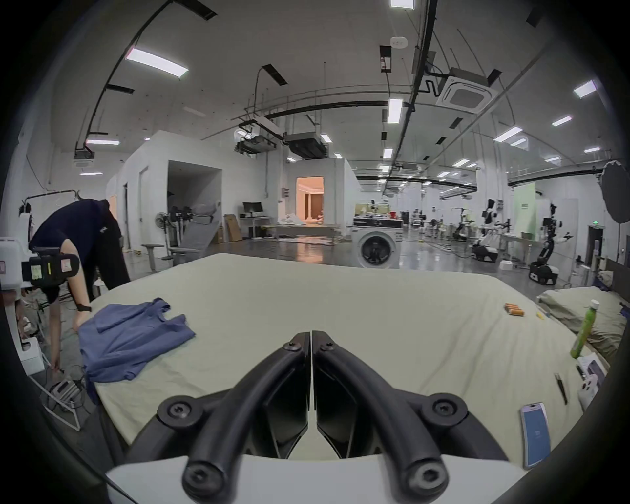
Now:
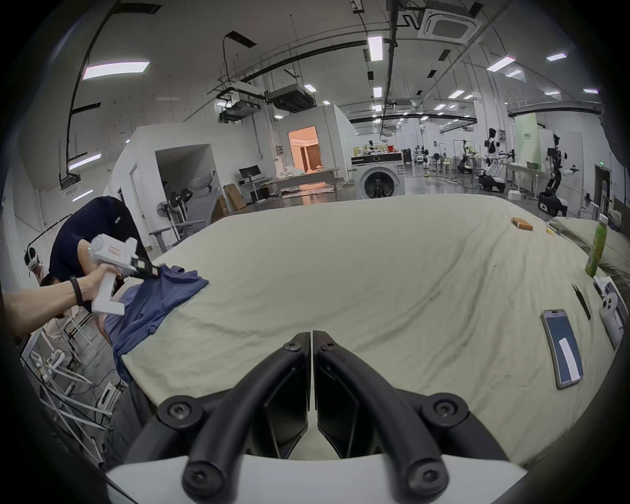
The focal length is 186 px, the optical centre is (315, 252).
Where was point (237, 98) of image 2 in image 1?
[257, 132]
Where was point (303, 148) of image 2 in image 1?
[308, 195]
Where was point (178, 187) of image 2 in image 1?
[181, 202]
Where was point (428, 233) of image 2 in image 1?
[423, 322]
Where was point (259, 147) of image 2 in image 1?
[267, 186]
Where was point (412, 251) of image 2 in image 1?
[407, 343]
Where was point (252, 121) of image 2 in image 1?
[265, 158]
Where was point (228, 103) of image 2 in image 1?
[248, 135]
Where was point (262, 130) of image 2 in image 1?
[272, 169]
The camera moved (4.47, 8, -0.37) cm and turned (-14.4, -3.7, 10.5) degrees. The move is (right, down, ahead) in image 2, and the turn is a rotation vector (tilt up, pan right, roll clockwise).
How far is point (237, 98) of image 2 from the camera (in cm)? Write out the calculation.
In image 1: (257, 132)
Lens distortion: too large to triangulate
Estimated depth ≈ 448.3 cm
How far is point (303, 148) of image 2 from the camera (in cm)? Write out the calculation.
In image 1: (308, 195)
Lens distortion: too large to triangulate
Estimated depth ≈ 676.3 cm
